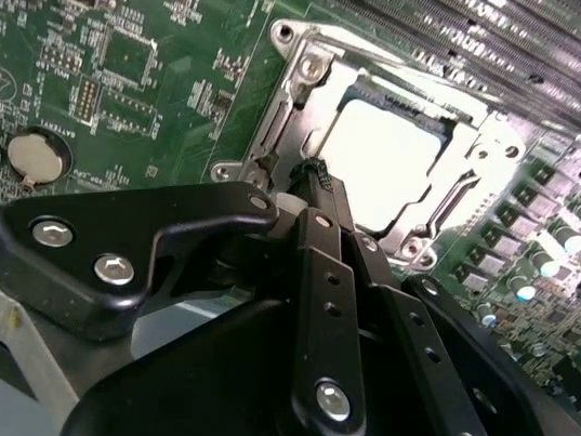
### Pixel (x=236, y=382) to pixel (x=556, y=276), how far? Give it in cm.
roughly 17.4 cm

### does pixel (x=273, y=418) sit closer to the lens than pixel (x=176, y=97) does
yes

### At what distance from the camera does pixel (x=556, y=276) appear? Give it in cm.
roughly 18.9 cm

